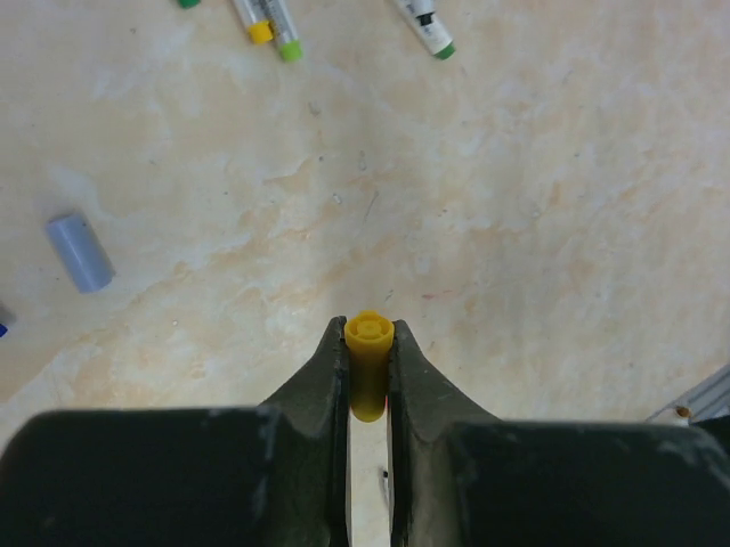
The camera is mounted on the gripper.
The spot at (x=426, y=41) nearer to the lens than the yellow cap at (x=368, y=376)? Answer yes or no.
No.
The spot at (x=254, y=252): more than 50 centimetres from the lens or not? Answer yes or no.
No.
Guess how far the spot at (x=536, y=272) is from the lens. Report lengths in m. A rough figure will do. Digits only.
0.35
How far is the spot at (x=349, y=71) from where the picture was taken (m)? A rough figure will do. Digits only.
0.23
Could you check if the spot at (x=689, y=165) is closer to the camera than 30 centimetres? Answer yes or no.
No.
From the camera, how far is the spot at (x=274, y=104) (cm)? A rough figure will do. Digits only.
21
